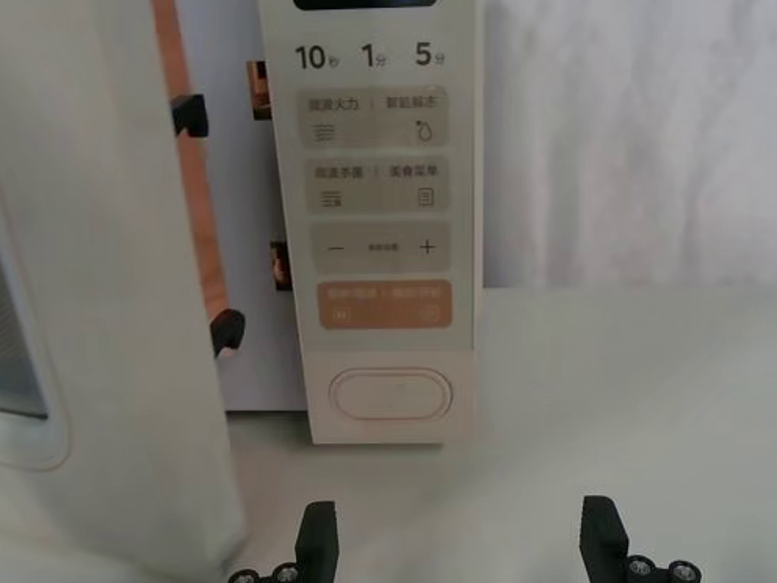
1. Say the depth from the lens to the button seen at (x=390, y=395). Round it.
0.29 meters
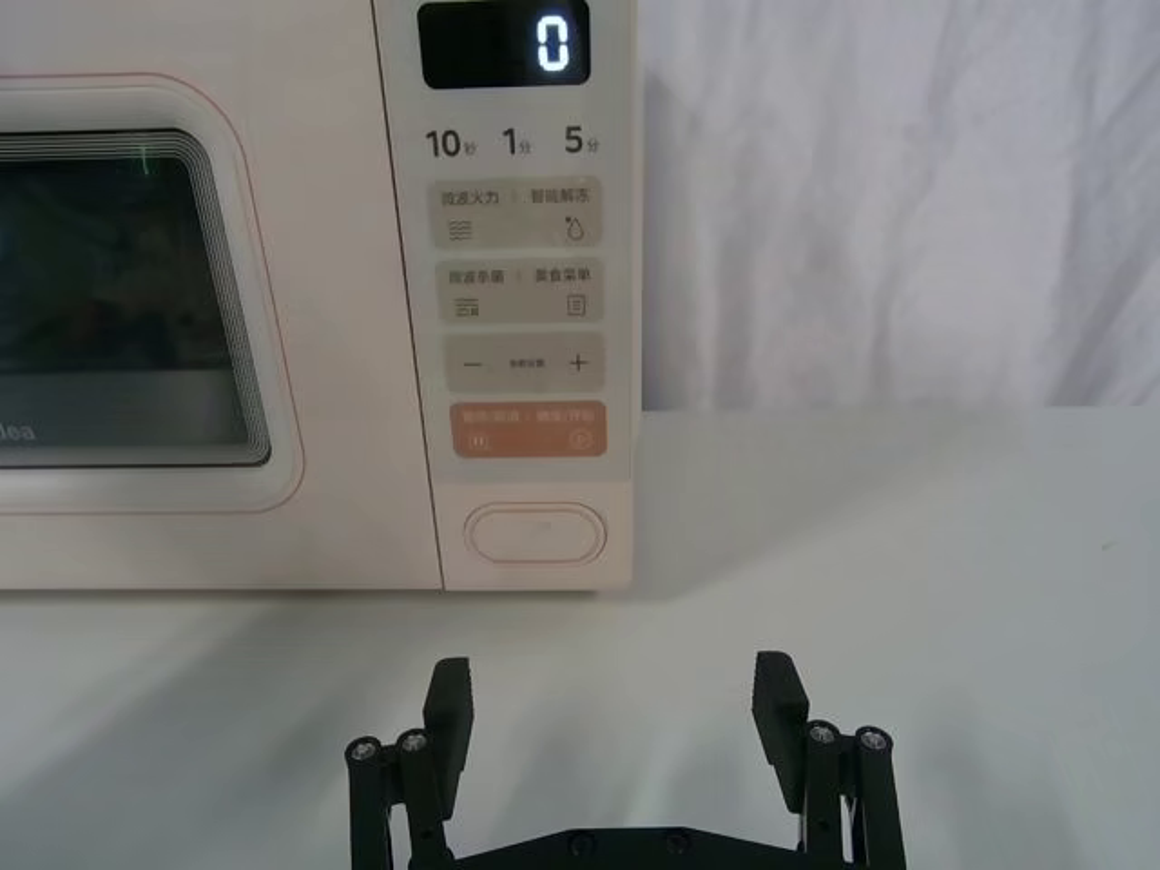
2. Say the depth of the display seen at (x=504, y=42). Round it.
0.22 meters
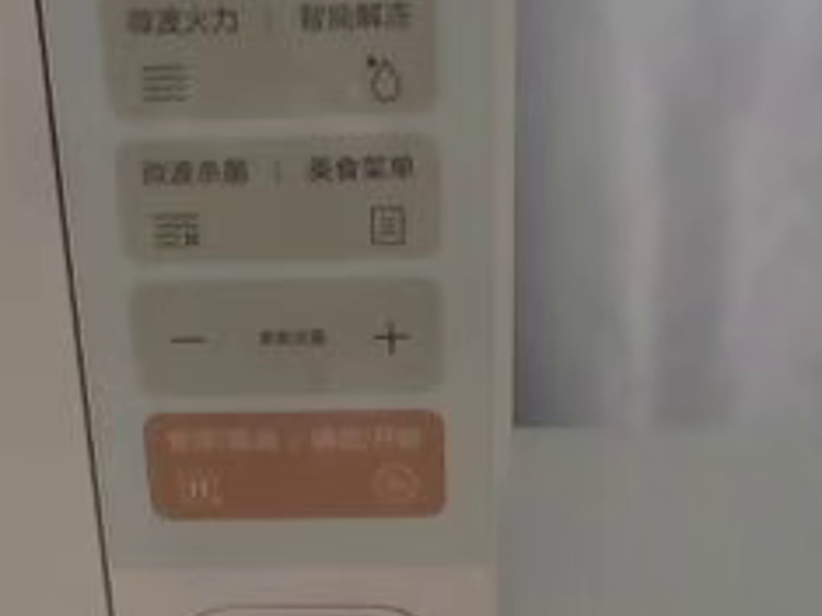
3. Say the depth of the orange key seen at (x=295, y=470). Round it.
0.28 meters
